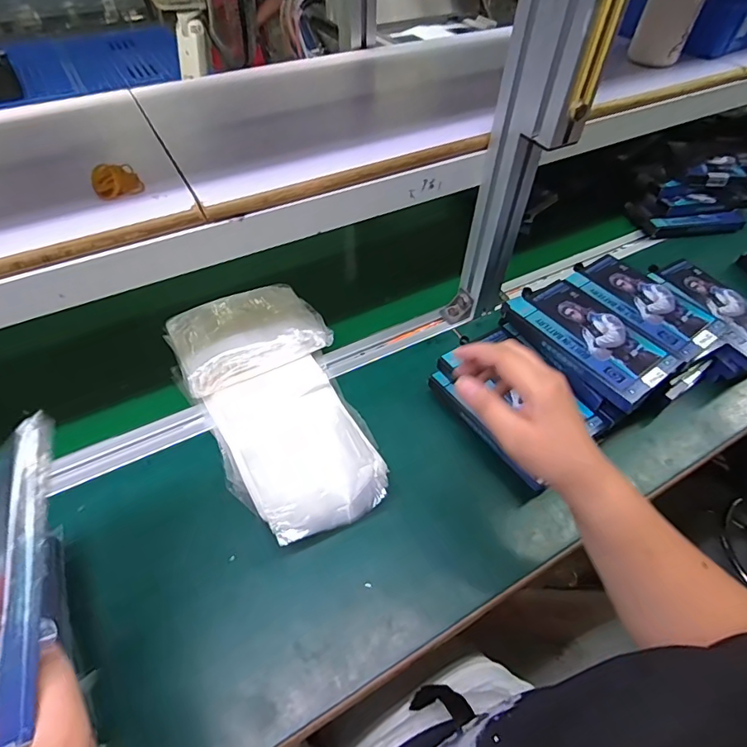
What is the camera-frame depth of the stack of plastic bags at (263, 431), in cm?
51.8
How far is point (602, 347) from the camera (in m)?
0.507
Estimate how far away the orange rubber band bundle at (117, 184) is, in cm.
39.2
